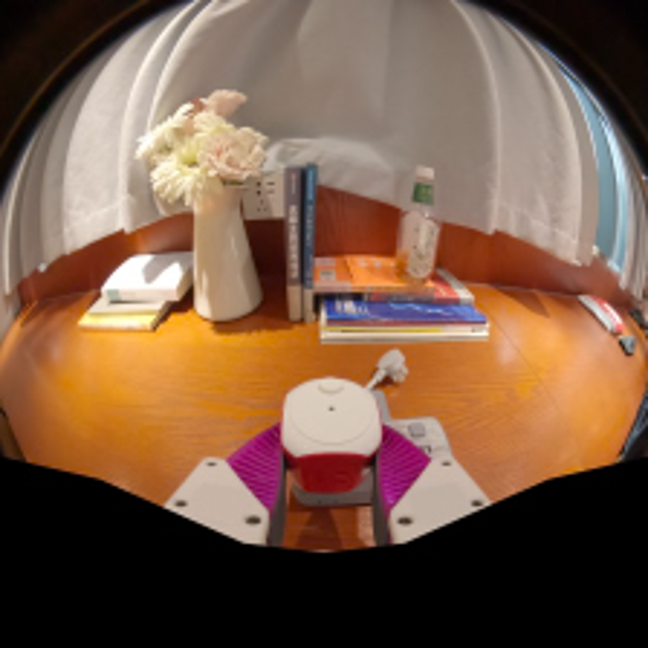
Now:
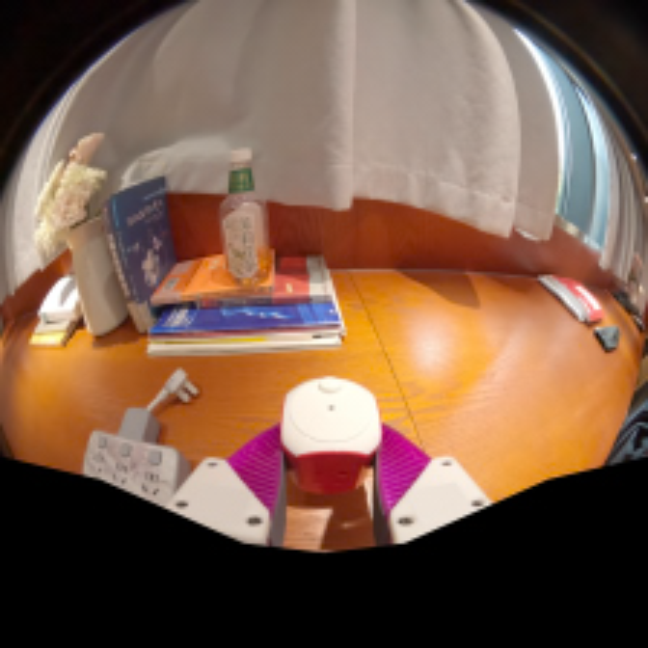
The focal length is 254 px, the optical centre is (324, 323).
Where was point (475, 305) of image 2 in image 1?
[547, 315]
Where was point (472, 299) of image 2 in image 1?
[544, 311]
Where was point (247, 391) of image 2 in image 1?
[444, 371]
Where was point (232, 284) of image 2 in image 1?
[401, 282]
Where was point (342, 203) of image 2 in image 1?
[490, 230]
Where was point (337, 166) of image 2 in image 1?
[491, 201]
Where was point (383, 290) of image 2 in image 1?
[490, 300]
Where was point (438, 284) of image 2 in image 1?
[521, 298]
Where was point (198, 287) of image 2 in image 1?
[366, 281]
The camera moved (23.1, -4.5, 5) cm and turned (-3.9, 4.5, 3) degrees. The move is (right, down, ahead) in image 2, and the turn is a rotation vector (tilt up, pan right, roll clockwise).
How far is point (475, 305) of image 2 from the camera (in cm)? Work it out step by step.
In image 1: (547, 315)
Lens distortion: too large to triangulate
Depth by eye ≈ 44.6 cm
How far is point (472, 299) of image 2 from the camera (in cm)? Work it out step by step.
In image 1: (544, 311)
Lens distortion: too large to triangulate
Depth by eye ≈ 46.2 cm
